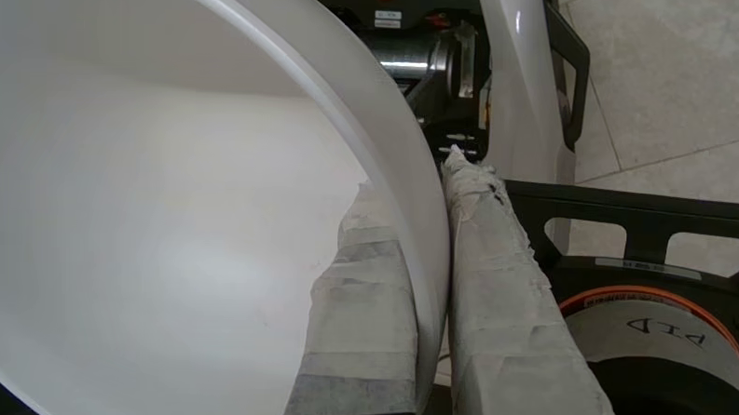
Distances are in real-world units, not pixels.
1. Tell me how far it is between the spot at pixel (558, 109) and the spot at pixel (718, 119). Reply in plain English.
Just about 35.2 centimeters.
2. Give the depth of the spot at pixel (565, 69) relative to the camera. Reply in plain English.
I'd say 88.3 centimeters.
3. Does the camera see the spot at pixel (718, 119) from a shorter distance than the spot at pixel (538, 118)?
No
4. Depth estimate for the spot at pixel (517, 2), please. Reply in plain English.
Roughly 84.0 centimeters from the viewpoint.
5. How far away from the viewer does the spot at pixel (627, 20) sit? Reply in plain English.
Approximately 101.3 centimeters.
